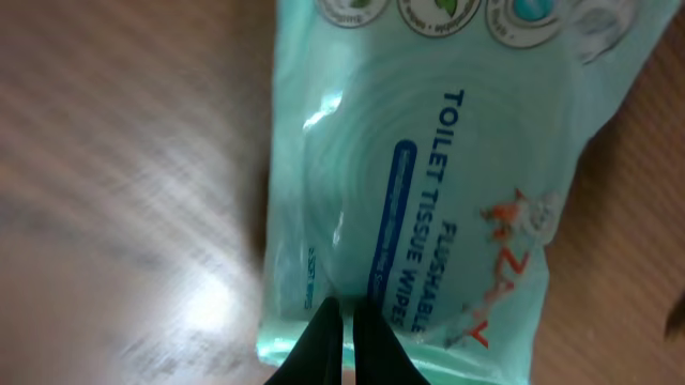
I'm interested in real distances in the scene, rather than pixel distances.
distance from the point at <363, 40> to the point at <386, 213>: 4.0 cm
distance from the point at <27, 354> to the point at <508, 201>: 14.6 cm
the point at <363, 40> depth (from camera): 7.7 cm
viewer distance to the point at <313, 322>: 7.7 cm
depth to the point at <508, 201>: 8.7 cm
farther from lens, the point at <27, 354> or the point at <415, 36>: the point at <27, 354>
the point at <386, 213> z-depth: 8.5 cm
